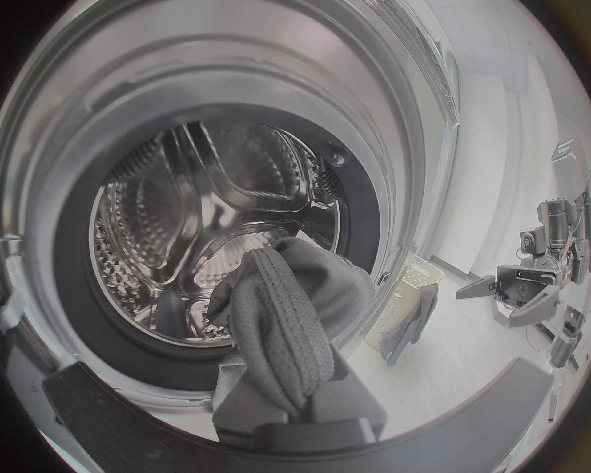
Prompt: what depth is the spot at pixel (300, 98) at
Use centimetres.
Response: Its depth is about 6.2 centimetres.

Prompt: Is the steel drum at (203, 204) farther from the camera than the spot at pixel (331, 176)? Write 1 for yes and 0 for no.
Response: 1

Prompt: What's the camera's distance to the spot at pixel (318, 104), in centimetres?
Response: Roughly 6.7 centimetres.

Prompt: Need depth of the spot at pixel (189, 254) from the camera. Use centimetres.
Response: Looks like 33.1 centimetres.

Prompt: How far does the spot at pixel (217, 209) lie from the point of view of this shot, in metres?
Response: Somewhere near 0.319 metres.

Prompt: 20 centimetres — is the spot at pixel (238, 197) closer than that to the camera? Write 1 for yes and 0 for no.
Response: 0

